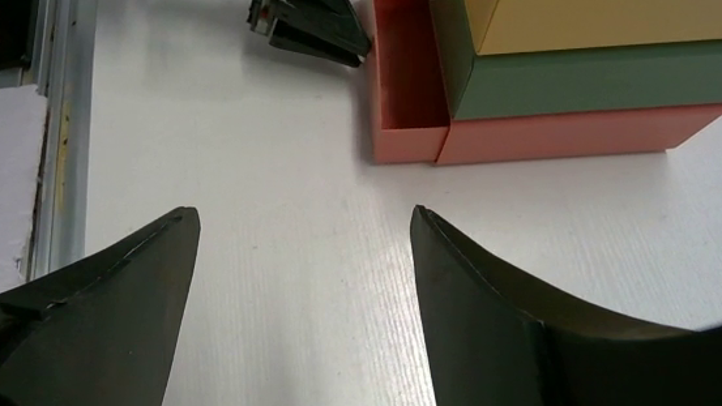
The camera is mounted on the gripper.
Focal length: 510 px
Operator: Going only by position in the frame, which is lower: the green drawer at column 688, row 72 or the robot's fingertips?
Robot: The robot's fingertips are lower in the frame.
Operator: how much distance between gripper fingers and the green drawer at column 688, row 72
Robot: I estimate 28.4 centimetres.
